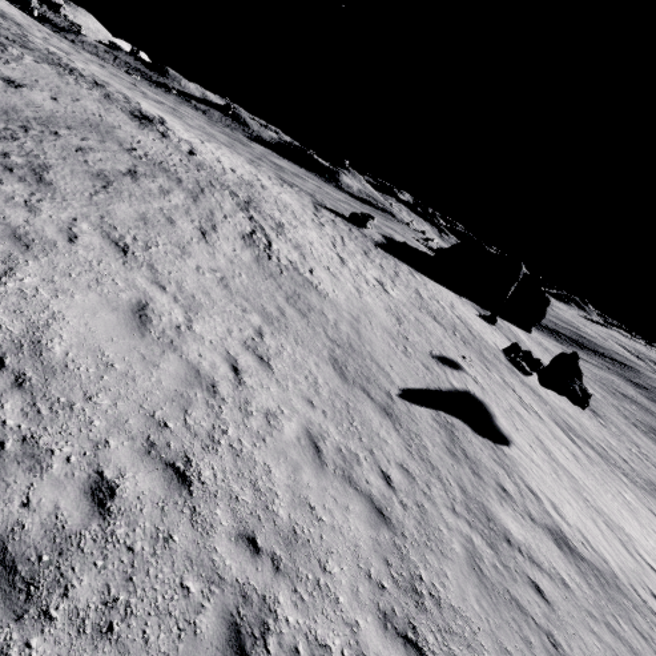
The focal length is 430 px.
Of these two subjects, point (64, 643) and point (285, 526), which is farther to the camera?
point (285, 526)

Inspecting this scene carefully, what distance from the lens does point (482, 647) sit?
274 inches

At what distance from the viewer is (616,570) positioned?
44.1 ft

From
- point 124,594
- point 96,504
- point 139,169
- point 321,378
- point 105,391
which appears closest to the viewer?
point 124,594

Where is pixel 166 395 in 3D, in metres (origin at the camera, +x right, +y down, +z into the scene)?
(-2.63, 1.10, 6.92)

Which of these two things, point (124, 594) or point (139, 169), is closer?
point (124, 594)

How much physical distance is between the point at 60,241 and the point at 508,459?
48.7 feet

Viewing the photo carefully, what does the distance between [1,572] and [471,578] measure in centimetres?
763

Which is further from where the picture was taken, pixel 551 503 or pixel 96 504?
pixel 551 503

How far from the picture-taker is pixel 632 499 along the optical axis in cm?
2332

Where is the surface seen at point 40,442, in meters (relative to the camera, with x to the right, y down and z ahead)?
(-3.47, 1.37, 5.10)

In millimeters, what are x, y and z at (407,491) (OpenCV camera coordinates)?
(1722, 3546, 9315)

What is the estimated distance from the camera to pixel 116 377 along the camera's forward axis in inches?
260

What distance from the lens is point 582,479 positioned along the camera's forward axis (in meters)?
19.5

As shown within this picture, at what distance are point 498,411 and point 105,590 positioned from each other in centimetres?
1804

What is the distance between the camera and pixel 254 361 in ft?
31.2

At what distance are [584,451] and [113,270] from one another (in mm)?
26871

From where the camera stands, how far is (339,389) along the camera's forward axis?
11.2m

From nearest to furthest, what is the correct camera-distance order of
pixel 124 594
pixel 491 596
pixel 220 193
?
pixel 124 594 → pixel 491 596 → pixel 220 193

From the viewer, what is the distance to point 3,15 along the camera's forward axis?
4667cm

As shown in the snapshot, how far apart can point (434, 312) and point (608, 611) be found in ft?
63.7

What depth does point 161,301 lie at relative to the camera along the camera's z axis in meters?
8.96

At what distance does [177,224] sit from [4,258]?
6.04m
